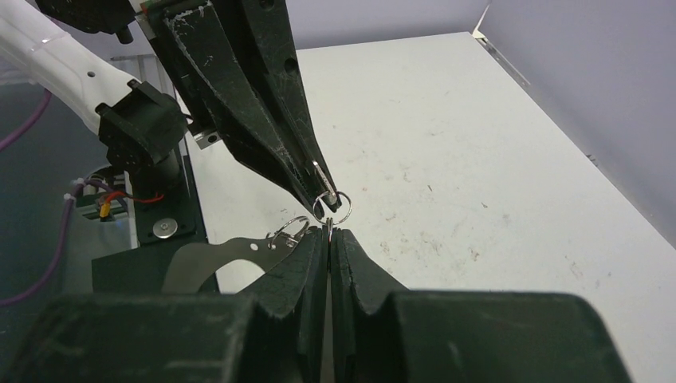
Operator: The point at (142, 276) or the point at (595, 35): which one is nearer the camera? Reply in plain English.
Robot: The closer one is the point at (142, 276).
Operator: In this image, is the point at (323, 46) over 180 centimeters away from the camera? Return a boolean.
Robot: False
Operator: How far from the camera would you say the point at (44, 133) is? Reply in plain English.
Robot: I'd say 50.9 centimeters.
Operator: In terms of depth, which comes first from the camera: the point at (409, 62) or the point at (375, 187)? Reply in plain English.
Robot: The point at (375, 187), by the look of it.
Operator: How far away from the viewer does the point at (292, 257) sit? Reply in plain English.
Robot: 10.5 centimeters.
